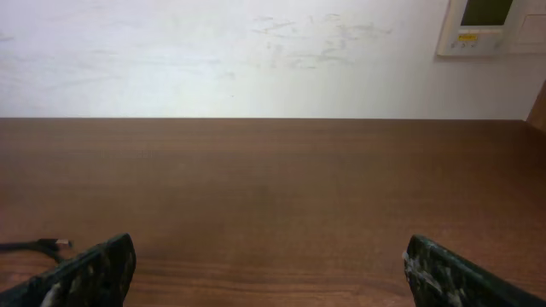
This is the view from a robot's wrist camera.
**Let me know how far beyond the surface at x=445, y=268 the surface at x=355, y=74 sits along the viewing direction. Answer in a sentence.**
Along the optical axis, the surface at x=355, y=74 is offset behind the surface at x=445, y=268 by 49.8 cm.

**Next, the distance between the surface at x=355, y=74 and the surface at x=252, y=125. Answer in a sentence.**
A string stretched from the surface at x=355, y=74 to the surface at x=252, y=125 would measure 23.9 cm.

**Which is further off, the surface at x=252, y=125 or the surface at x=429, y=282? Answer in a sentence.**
Comparing the surface at x=252, y=125 with the surface at x=429, y=282, the object at greater depth is the surface at x=252, y=125.

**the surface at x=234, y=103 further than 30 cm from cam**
Yes.

